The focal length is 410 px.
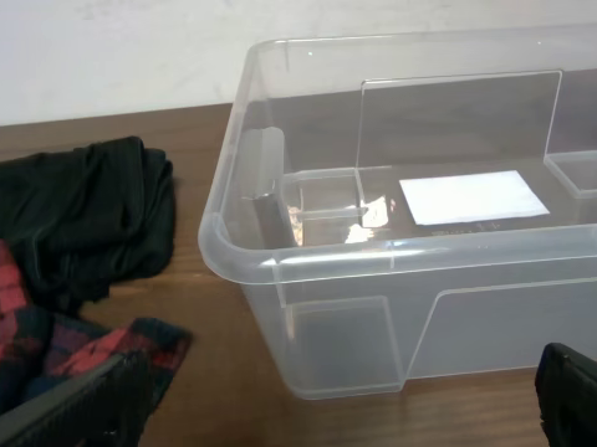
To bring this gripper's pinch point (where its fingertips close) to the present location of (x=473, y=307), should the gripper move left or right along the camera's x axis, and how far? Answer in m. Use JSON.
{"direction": "right", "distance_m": 0.074}

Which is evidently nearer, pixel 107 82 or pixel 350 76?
pixel 350 76

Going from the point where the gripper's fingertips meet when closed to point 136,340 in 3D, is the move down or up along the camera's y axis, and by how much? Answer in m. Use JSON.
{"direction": "down", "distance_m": 0.032}

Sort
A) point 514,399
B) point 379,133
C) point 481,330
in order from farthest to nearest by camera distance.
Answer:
1. point 379,133
2. point 514,399
3. point 481,330

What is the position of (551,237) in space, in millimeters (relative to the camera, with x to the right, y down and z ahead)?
(101, 6, 152)

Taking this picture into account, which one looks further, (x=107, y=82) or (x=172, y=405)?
(x=107, y=82)

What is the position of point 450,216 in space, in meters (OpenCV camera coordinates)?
(0.136, -0.006, 0.351)

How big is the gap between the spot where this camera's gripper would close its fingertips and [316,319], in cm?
8.9

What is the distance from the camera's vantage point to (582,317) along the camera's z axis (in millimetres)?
195

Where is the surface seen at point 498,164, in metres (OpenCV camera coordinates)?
(0.210, -0.062, 0.407)

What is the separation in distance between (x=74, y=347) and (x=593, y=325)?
295 mm

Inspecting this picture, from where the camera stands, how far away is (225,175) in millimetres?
191

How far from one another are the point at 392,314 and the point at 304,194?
9.11 inches

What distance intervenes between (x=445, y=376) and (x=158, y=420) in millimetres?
174

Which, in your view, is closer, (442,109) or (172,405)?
(172,405)

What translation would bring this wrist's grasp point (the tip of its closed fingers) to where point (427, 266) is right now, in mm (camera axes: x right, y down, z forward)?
(42, -18, 56)

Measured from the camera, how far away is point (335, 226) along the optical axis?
14.10 inches

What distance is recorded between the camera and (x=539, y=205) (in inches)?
13.86

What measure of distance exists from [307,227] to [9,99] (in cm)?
48.1

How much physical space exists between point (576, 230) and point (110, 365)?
167 millimetres

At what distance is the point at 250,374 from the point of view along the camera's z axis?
0.849ft

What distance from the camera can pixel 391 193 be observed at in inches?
15.21

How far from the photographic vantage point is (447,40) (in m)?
0.335

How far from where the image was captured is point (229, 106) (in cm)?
58.5

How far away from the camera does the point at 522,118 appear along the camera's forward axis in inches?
14.99

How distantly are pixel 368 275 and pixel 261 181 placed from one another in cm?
11.2

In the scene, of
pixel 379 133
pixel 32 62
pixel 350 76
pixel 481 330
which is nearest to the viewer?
pixel 481 330
